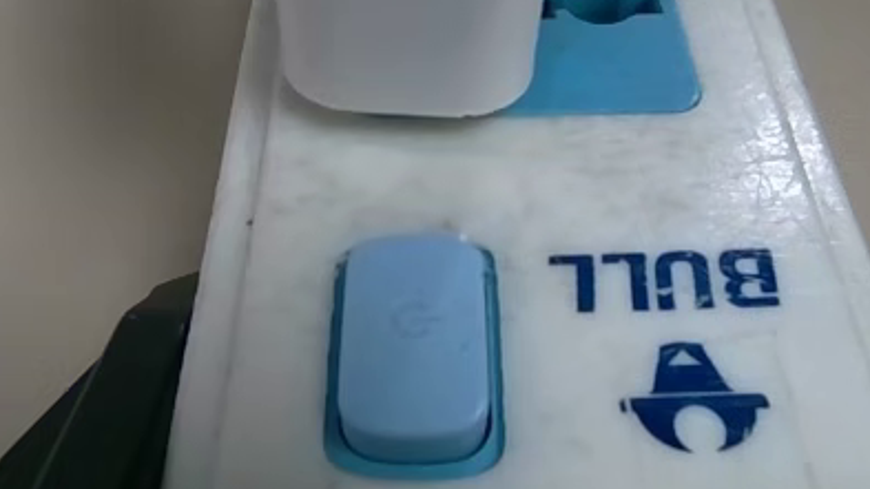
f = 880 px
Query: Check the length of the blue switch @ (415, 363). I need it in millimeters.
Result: About 19 mm
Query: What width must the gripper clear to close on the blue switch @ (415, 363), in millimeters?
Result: About 13 mm
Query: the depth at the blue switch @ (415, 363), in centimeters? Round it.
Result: About 6 cm
